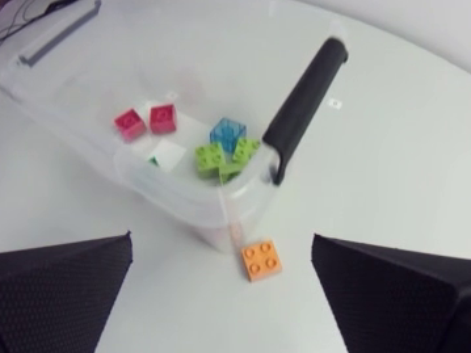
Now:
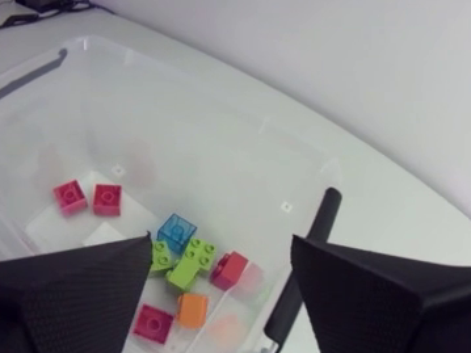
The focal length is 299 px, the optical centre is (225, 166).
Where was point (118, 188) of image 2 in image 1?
[171, 106]
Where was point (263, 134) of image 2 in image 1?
[274, 17]
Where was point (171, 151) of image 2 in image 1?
[207, 59]
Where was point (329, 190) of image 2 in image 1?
[330, 41]
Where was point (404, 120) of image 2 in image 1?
[442, 14]
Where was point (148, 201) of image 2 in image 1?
[200, 114]
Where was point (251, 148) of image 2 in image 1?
[269, 33]
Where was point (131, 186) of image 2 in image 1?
[183, 105]
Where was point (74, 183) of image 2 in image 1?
[131, 111]
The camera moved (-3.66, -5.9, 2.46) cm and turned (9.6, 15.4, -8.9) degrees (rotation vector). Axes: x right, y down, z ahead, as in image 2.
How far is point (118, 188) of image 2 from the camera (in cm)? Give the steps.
Match in image 1: (171, 106)
Lens distortion: too large to triangulate
Depth by eye ≈ 33.8 cm
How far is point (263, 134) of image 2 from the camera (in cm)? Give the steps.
Match in image 1: (274, 17)
Lens distortion: too large to triangulate
Depth by eye ≈ 22.9 cm
